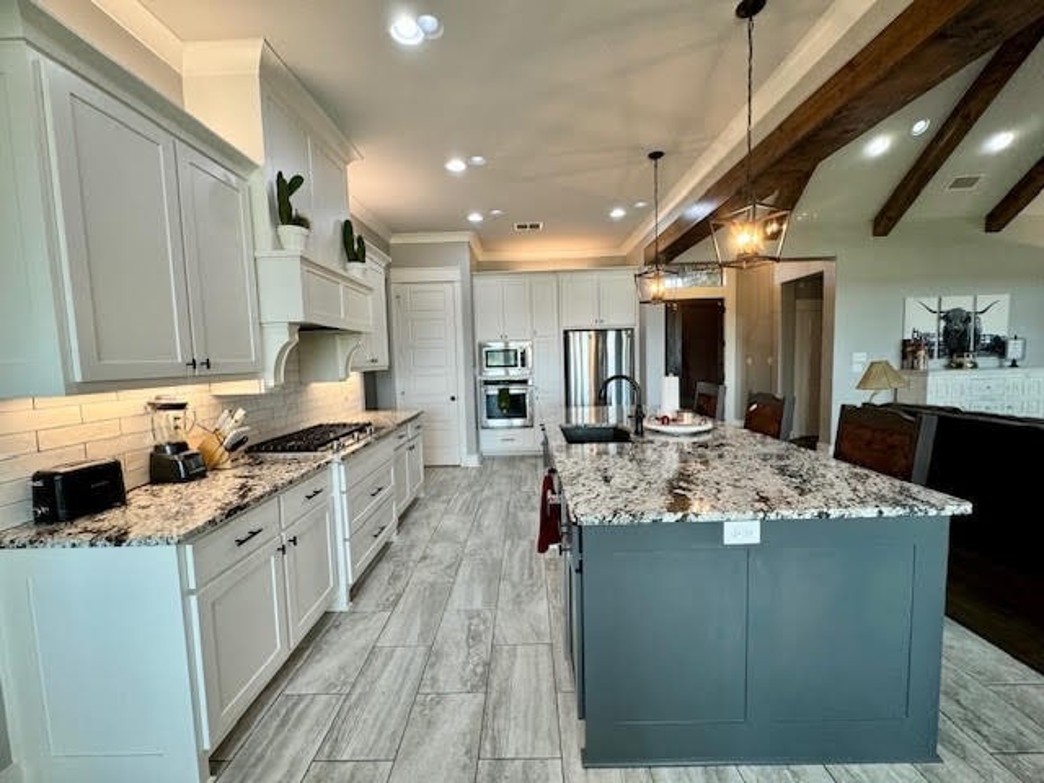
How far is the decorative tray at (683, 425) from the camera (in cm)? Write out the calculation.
Edges: (644, 426), (713, 426)
Actual size ≈ 38.9 cm
Size in the image = 713 - 644 = 69 px
Focal length ≈ 460 px
Distance from the camera = focal length * actual size / size in the image = 460 * 38.9 / 69 = 259.3 cm
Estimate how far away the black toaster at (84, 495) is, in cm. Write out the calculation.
Edges: (31, 498), (125, 483)
Actual size ≈ 30.6 cm
Size in the image = sqrt((125 - 31)^2 + (498 - 483)^2) = 95 px
Distance from the camera = focal length * actual size / size in the image = 460 * 30.6 / 95 = 148.2 cm
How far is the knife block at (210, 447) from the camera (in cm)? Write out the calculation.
Edges: (201, 429), (221, 467)
Actual size ≈ 19.8 cm
Size in the image = sqrt((221 - 201)^2 + (467 - 429)^2) = 43 px
Distance from the camera = focal length * actual size / size in the image = 460 * 19.8 / 43 = 211.8 cm
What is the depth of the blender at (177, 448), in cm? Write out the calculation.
Edges: (177, 399), (177, 483)
Actual size ≈ 35.9 cm
Size in the image = 483 - 399 = 84 px
Distance from the camera = focal length * actual size / size in the image = 460 * 35.9 / 84 = 196.6 cm
